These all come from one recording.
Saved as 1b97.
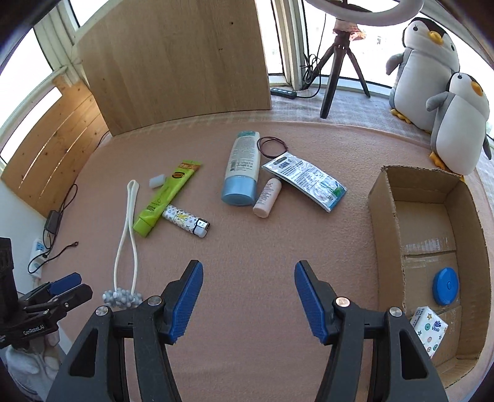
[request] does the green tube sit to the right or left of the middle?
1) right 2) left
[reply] 2) left
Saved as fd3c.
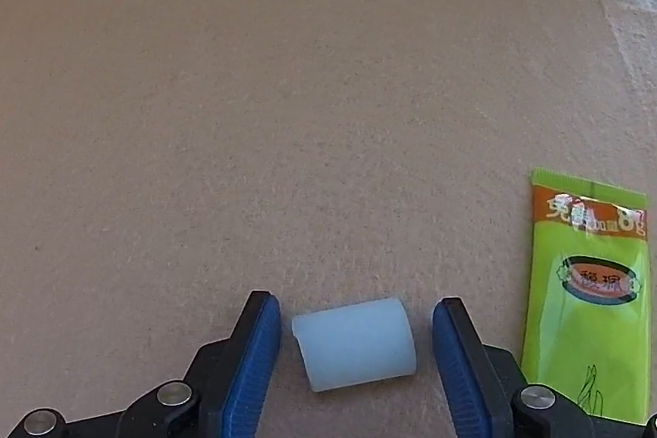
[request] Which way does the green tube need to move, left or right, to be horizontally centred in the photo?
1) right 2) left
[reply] 2) left
